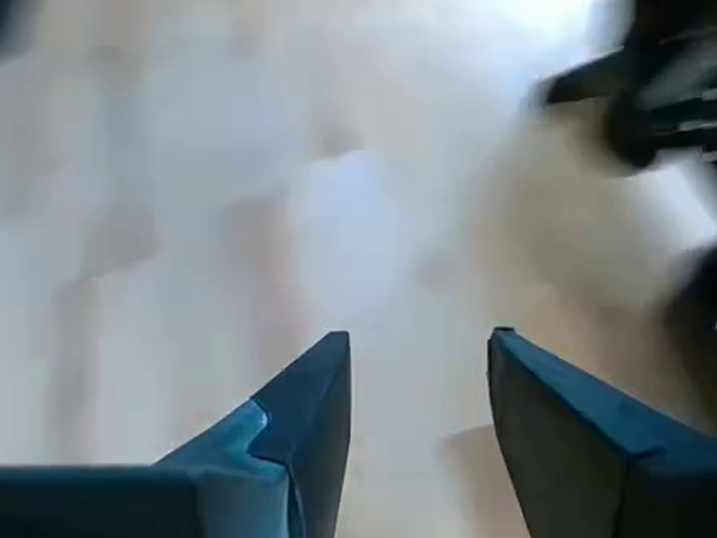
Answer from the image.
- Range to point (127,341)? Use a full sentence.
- The z-distance from the camera to point (127,341) is 273 millimeters.
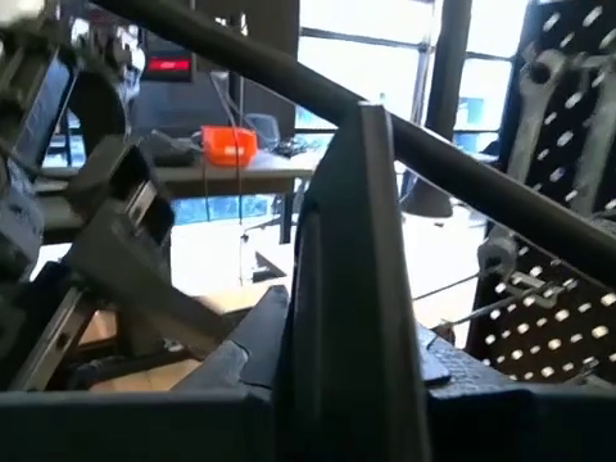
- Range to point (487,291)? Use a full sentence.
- The z-distance from the camera to point (487,291) is 362 millimeters.
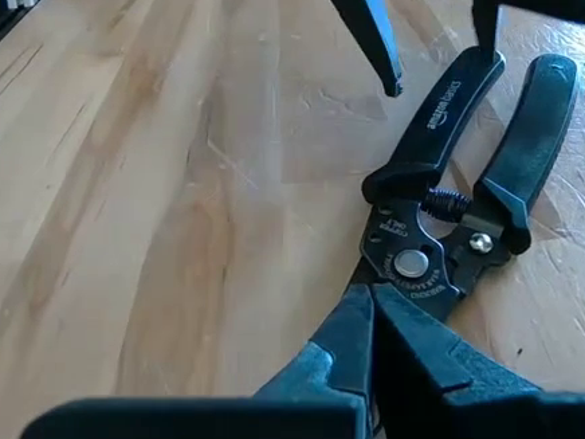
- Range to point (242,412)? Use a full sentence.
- The z-distance from the camera to point (242,412) is 35 millimeters.
